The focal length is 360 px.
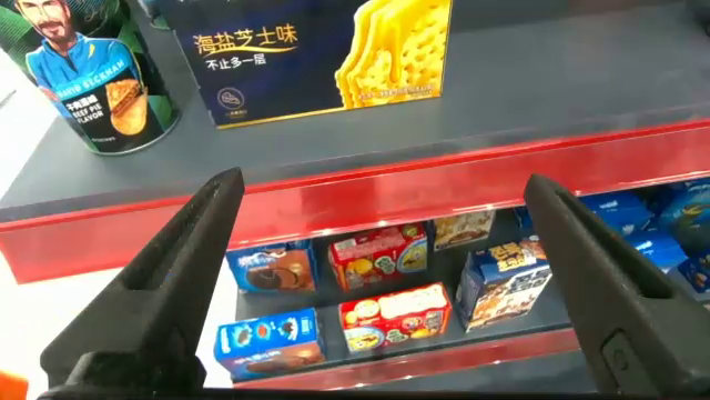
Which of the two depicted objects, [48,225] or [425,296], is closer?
[48,225]

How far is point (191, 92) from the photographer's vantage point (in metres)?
0.25

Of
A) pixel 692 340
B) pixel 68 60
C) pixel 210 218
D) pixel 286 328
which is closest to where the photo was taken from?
pixel 692 340

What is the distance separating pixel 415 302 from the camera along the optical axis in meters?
0.43

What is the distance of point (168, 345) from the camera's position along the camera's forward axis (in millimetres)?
76

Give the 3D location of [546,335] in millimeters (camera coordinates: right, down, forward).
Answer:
(248, 167, 463)

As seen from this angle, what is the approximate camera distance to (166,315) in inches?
2.97

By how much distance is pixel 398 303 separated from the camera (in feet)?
1.40

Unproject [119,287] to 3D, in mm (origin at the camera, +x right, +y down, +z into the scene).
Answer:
(-50, 18, 77)

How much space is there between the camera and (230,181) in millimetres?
116

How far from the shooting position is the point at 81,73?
7.03 inches

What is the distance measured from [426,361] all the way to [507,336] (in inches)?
4.29

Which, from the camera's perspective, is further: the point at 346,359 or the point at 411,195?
the point at 346,359

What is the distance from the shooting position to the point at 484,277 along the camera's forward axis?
1.248 feet

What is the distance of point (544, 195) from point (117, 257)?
214 millimetres

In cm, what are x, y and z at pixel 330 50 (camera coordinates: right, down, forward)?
(-1.3, -8.5, 19.8)

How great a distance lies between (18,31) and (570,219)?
236 millimetres

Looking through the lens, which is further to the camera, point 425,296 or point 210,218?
point 425,296

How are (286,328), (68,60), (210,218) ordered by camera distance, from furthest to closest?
(286,328)
(68,60)
(210,218)

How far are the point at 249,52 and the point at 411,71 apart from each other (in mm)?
93

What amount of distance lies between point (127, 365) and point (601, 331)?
10.1cm

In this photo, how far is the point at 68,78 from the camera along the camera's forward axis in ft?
0.58

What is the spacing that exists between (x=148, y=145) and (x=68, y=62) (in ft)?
0.18
